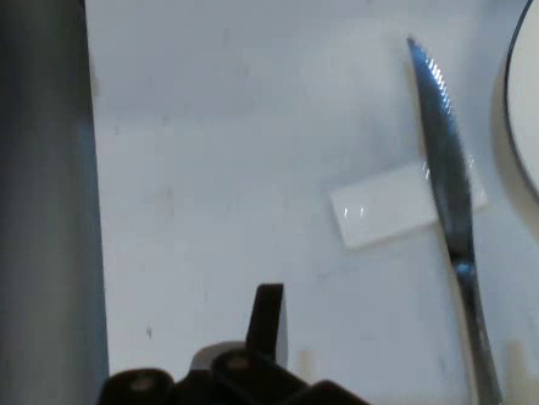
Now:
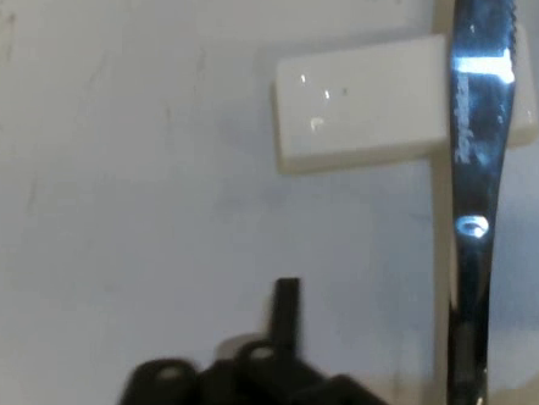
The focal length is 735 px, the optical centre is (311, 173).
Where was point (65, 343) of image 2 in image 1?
hidden
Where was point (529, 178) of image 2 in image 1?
[493, 232]
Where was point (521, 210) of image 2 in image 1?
[491, 252]
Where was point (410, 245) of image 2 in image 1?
[430, 284]
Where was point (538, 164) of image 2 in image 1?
[496, 222]
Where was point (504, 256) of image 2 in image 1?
[487, 281]
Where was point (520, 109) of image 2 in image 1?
[476, 194]
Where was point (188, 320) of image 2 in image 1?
[311, 351]
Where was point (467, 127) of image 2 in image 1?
[447, 211]
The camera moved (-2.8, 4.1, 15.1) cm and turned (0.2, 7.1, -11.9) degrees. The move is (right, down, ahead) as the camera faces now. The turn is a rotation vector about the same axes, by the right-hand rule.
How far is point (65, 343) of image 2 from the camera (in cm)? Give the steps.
Match in image 1: hidden, so can't triangulate
Depth by eye ≈ 23.0 cm
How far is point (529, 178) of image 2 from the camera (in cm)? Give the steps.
Match in image 1: (493, 232)
Lens distortion: small
Corrected for the turn = (493, 232) rotated by (-0.2, -7.1, 11.9) degrees = (384, 259)
Shift in x = 384 - 529 = -145 px
Pixels from centre = 384 - 311 = 73 px
Depth = (focal length × move right - pixels from centre × move ahead) / shift = (735 × (-2.8) - 73 × 15.1) / (-145) = (-2058 - 1102.3) / (-145) = -3160.3 / (-145) = 21.8 cm
